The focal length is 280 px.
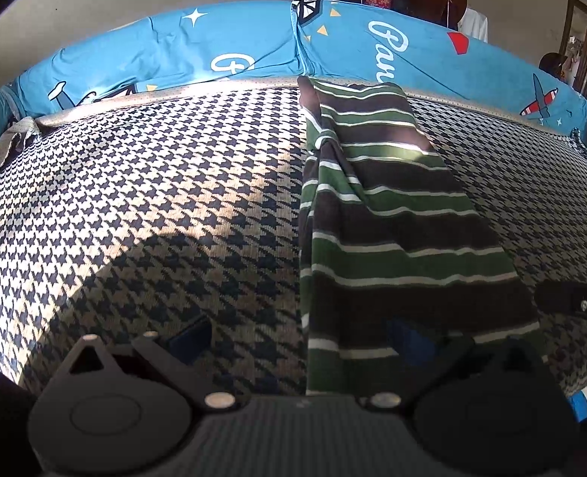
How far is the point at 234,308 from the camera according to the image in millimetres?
171

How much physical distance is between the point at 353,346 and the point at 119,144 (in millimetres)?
378

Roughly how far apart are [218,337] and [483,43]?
0.718m

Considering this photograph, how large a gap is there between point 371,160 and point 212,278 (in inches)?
7.46

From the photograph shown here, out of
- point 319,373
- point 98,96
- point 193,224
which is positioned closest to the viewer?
point 319,373

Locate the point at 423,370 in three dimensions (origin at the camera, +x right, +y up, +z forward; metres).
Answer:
(0.037, -0.038, 0.068)

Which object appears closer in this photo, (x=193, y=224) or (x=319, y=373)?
(x=319, y=373)

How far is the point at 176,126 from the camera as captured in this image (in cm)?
33.9

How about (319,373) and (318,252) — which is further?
(318,252)

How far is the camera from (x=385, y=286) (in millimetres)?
173

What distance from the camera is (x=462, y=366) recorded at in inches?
2.85

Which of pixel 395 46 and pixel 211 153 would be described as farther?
pixel 395 46

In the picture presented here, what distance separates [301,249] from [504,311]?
0.158 meters

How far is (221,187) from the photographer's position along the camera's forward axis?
25.7 centimetres

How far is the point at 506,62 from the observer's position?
0.409 metres

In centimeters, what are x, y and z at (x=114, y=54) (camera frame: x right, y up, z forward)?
(-35.0, 36.2, 37.1)

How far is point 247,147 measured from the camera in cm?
30.2

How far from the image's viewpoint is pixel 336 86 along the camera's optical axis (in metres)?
0.372

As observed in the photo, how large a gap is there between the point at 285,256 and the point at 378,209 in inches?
3.63

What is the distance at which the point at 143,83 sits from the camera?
404 mm

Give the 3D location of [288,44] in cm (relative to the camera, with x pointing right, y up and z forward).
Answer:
(-1.2, 34.3, 41.0)

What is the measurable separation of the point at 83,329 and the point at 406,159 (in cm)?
33.5

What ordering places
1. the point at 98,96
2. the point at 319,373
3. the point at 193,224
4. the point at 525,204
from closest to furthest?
the point at 319,373 < the point at 193,224 < the point at 525,204 < the point at 98,96
